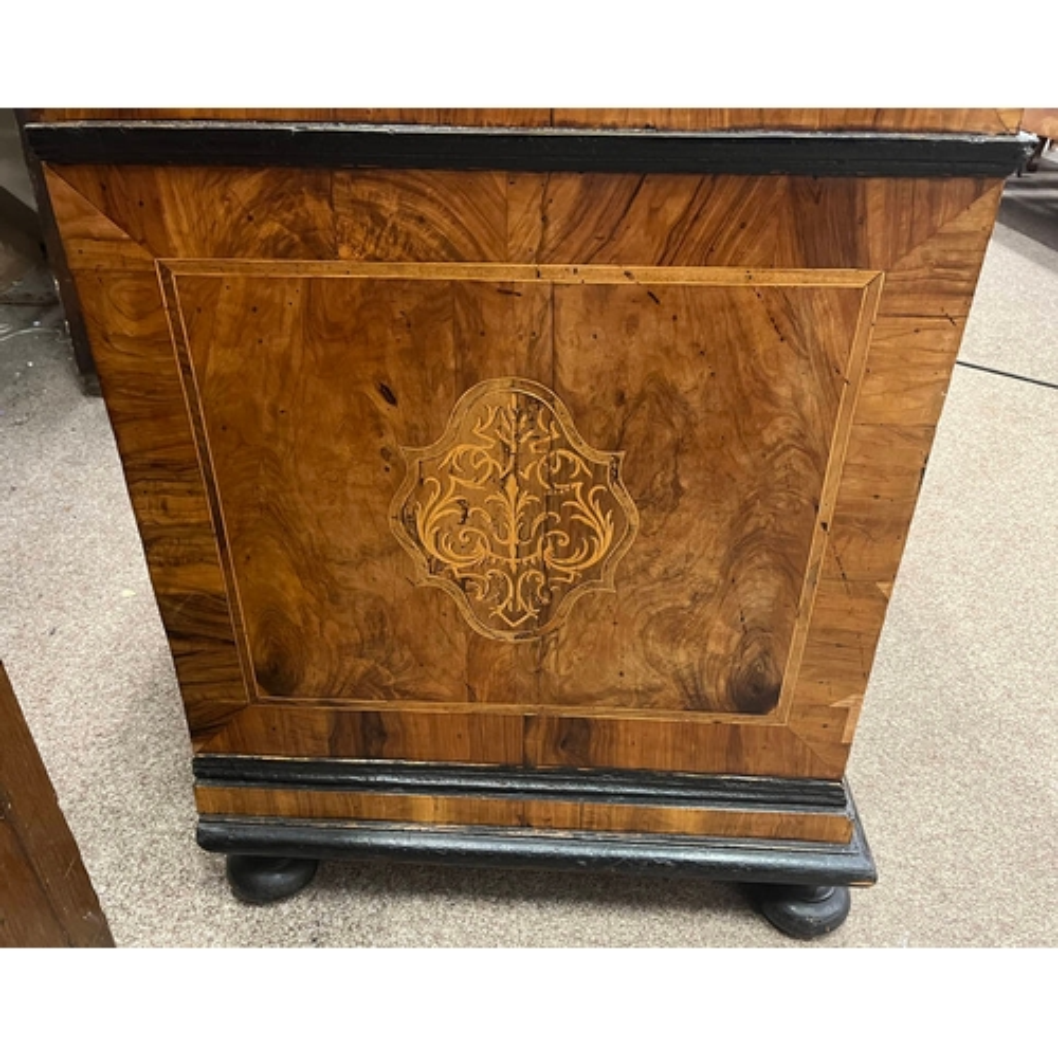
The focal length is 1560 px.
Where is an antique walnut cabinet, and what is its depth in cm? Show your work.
Position in the image: (525, 466)
Opposite edges: (111, 415), (906, 508)
Span in pixels = sqrt((906 - 111)**2 + (508 - 415)**2) = 800 px
Real span ~ 55.4 cm
Depth = focal length * real span / span in pixels = 1560 * 55.4 / 800 = 108.0 cm
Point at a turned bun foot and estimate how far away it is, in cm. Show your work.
Position in the image: (803, 908)
Opposite edges: (756, 904), (847, 910)
Span in pixels = sqrt((847 - 756)**2 + (910 - 904)**2) = 91 px
Real span ~ 7.6 cm
Depth = focal length * real span / span in pixels = 1560 * 7.6 / 91 = 130.3 cm
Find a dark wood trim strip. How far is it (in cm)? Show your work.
Position in the image: (525, 147)
Opposite edges: (26, 130), (1025, 155)
Span in pixels = sqrt((1025 - 26)**2 + (155 - 130)**2) = 999 px
Real span ~ 61.6 cm
Depth = focal length * real span / span in pixels = 1560 * 61.6 / 999 = 96.2 cm
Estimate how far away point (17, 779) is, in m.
0.944
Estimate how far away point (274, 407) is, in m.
1.078
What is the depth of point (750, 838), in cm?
124.5
